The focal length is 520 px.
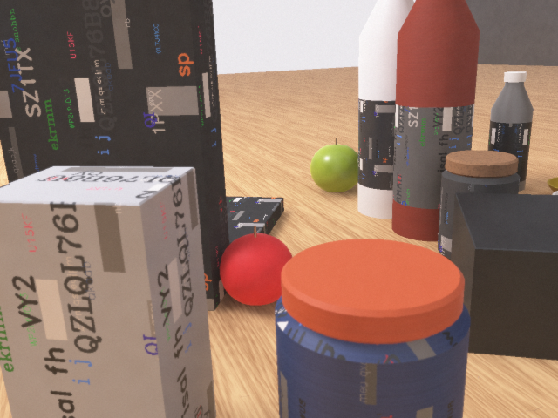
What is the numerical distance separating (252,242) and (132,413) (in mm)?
220

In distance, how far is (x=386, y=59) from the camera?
636 millimetres

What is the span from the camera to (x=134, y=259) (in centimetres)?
22.9

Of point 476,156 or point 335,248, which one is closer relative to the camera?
point 335,248

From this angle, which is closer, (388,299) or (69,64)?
(388,299)

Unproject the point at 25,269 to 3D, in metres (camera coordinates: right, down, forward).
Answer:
(-0.117, 0.028, 0.241)

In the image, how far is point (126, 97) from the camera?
423 millimetres

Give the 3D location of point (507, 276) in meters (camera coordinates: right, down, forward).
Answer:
(0.161, 0.048, 0.368)

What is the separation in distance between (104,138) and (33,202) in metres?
0.22

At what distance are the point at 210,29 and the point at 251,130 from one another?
1.04 m

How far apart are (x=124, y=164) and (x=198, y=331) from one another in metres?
0.20

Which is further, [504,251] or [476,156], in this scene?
[476,156]

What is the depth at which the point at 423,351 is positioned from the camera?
0.20 m

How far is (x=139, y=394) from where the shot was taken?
0.25 metres

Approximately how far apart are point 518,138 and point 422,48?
0.991 feet

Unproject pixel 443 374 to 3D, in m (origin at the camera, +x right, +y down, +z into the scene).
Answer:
(0.066, 0.067, 0.210)

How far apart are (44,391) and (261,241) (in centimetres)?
23.1

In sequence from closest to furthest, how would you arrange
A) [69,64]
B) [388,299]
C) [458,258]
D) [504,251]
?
[388,299] < [504,251] < [69,64] < [458,258]

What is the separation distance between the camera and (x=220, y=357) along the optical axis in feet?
1.31

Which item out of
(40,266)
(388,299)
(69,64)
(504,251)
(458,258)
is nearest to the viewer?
(388,299)

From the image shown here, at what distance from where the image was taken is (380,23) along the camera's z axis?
63.5 cm

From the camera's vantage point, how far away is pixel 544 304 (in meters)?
0.37

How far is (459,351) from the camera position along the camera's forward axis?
0.21 m
